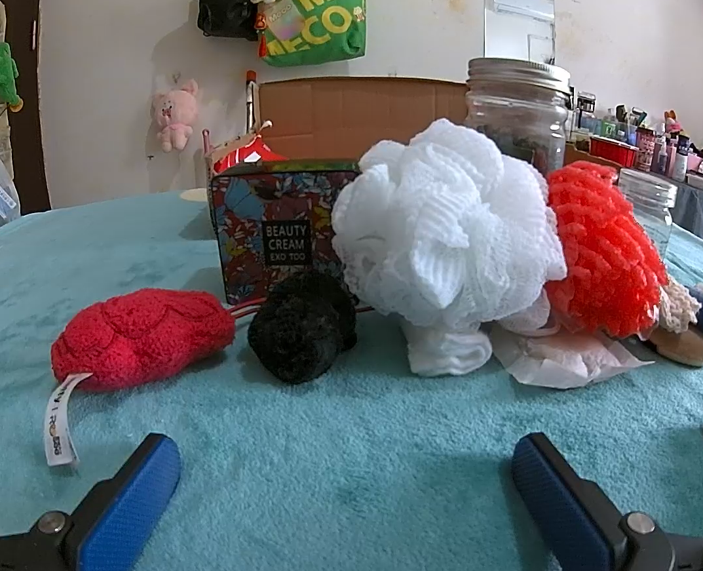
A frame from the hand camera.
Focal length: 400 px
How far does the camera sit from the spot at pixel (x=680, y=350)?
14.7 cm

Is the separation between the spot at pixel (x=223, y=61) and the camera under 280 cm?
yes

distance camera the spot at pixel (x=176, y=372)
14.0 cm

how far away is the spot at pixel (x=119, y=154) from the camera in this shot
132.2 cm

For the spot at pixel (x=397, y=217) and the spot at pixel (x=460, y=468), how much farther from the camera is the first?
2.1 cm

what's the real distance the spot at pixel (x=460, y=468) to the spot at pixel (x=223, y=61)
148.4 cm

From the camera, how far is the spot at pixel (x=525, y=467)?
9.3 cm

